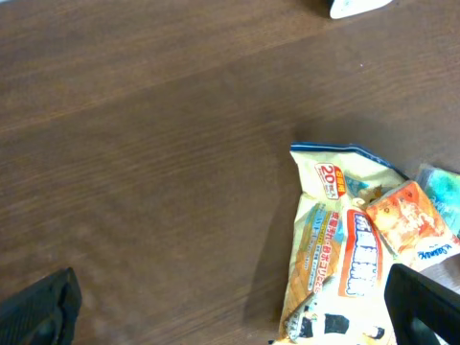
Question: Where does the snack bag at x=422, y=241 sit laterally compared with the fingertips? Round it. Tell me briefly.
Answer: 17 cm to the right.

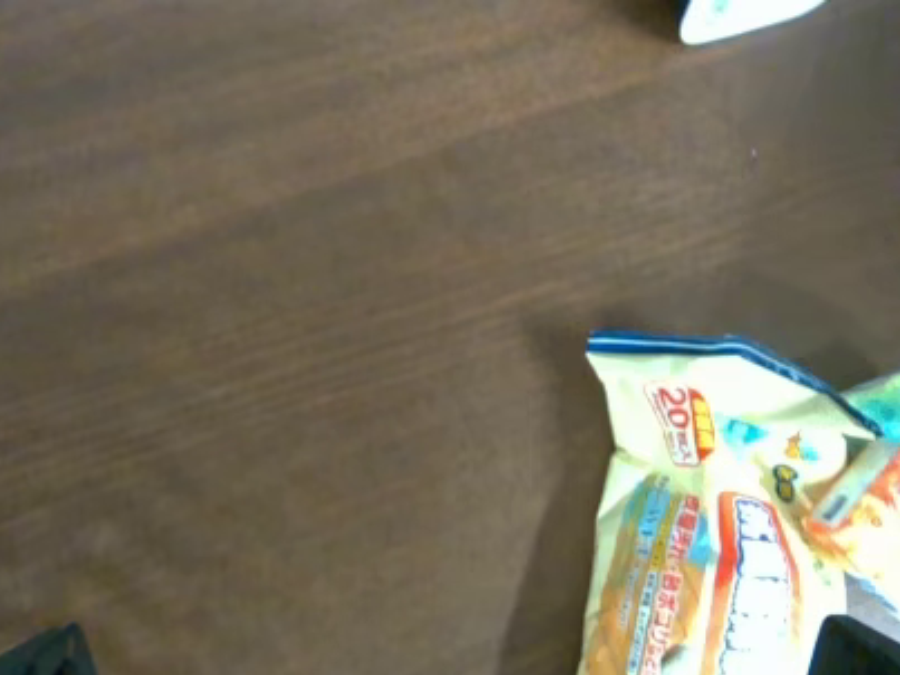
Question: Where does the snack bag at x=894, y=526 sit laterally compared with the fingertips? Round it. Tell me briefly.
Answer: 18 cm to the right.

